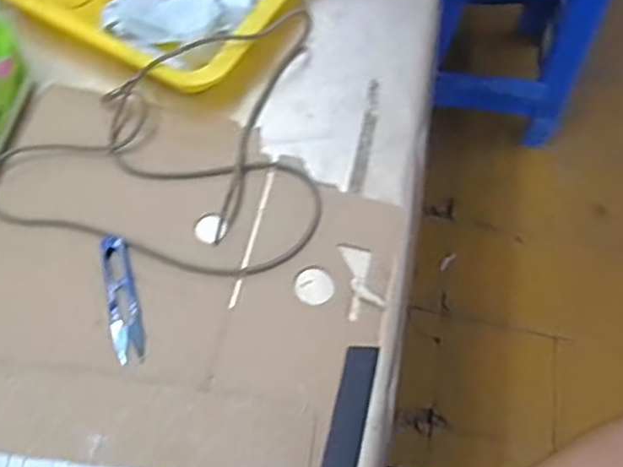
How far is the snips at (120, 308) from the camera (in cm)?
51.8
